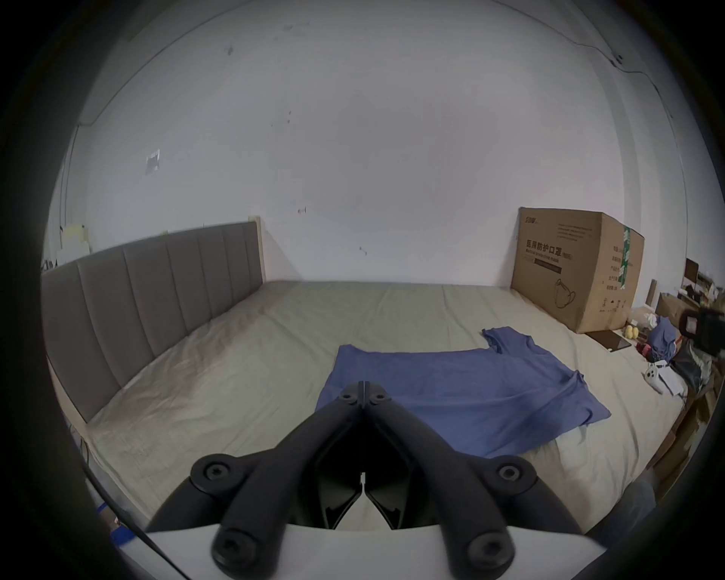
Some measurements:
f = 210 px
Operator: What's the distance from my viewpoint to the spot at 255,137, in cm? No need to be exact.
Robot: 93 cm
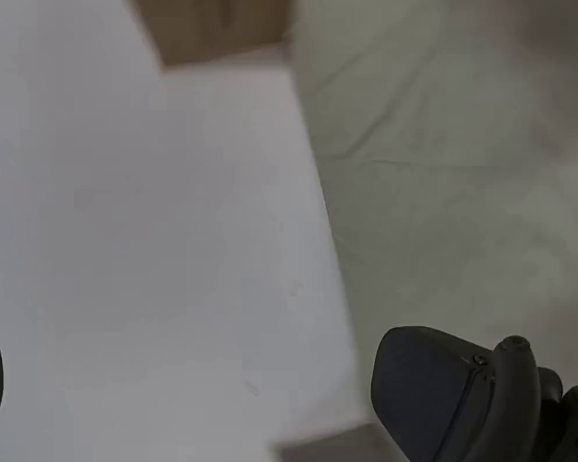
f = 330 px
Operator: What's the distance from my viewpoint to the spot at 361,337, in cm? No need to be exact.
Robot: 120 cm
